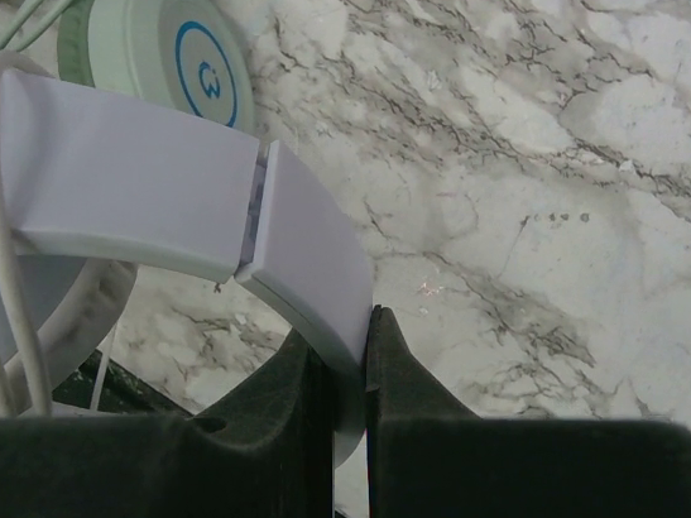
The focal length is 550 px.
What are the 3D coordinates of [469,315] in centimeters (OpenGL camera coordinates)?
(8.0, -3.6, -34.9)

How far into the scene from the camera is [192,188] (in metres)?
0.086

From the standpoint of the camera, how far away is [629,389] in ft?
1.168

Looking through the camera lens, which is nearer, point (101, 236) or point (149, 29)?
point (101, 236)

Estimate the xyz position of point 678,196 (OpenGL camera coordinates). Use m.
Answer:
(0.197, 0.037, -0.311)

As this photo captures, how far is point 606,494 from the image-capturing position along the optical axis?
0.030m

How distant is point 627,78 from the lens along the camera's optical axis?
29.3cm

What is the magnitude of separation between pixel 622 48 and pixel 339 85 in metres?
0.157

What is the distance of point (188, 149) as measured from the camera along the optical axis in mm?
90

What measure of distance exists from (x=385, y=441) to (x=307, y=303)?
0.203 ft

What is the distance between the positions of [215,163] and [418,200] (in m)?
0.246

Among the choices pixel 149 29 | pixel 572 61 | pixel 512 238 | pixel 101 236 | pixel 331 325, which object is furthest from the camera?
pixel 512 238

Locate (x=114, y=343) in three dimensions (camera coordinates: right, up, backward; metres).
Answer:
(-0.156, -0.057, -0.379)

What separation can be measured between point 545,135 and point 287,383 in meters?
0.265

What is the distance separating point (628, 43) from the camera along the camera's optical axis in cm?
28.6

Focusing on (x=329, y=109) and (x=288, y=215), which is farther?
(x=329, y=109)

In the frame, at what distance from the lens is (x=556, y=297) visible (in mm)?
339

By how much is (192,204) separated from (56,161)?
2.0cm

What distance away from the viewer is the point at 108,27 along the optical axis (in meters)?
0.217

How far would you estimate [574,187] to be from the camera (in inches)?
12.41

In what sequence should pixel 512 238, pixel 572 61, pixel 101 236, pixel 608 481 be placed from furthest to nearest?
pixel 512 238
pixel 572 61
pixel 101 236
pixel 608 481

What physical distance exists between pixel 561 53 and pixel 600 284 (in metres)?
0.141

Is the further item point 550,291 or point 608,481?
point 550,291
